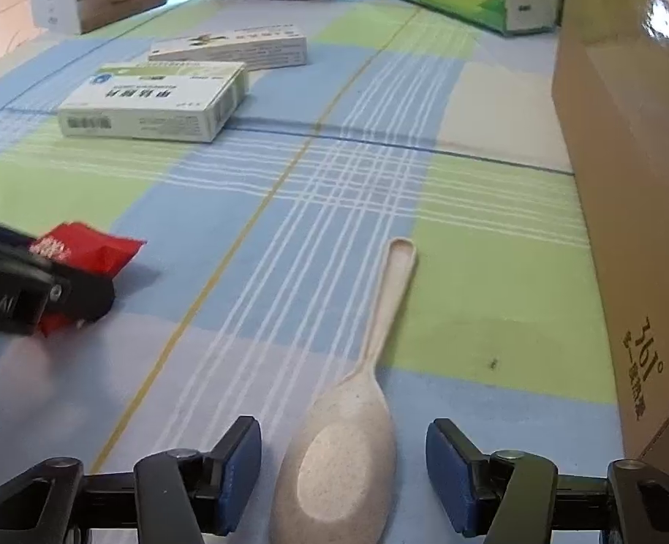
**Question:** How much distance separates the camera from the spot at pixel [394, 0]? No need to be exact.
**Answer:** The estimated depth of the spot at pixel [394, 0] from the camera is 0.60 meters.

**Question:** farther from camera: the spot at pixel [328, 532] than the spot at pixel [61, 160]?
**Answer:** no

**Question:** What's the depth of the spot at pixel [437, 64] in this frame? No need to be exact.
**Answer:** In camera coordinates, the spot at pixel [437, 64] has a depth of 0.43 meters.

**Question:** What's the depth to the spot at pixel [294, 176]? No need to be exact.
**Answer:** The camera is separated from the spot at pixel [294, 176] by 0.29 meters.

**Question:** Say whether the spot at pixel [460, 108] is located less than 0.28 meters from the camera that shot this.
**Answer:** no

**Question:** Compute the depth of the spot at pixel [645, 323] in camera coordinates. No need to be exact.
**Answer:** Measured from the camera, the spot at pixel [645, 323] is 0.16 meters away.

